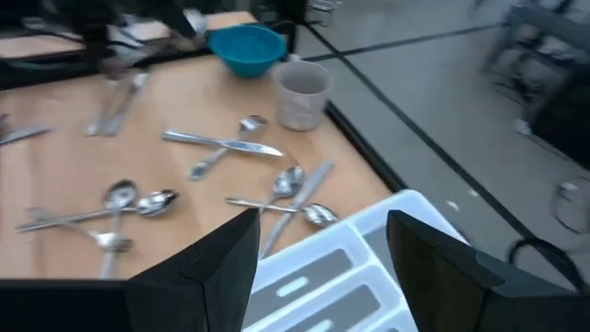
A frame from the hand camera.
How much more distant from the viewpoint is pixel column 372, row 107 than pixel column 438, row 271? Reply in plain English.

That's about 6.5 ft.

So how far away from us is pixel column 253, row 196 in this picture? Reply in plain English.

Its depth is about 1.5 ft.

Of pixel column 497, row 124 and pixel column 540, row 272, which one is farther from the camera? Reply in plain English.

My answer is pixel column 497, row 124.

